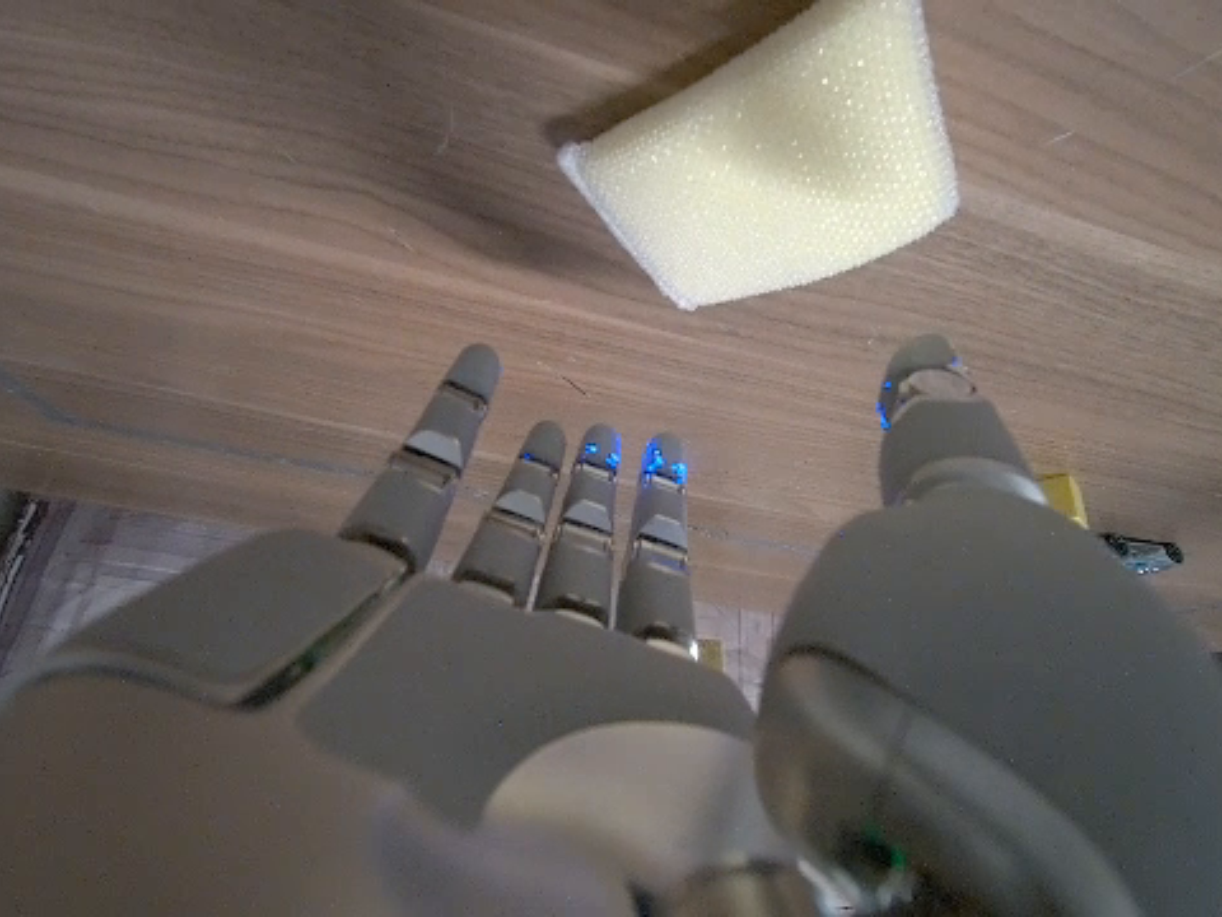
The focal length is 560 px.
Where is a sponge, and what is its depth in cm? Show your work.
Location: (775, 177)
Edge pixels: (729, 65), (844, 269)
Apparent span = √((844 − 729)² + (269 − 65)²) = 234 px
True span ≈ 7.2 cm
Distance from the camera = focal length × true span ÷ apparent span = 560 × 7.2 ÷ 234 = 17.2 cm
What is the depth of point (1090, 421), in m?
0.303
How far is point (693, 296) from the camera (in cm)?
22.3
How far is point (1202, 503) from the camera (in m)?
0.370
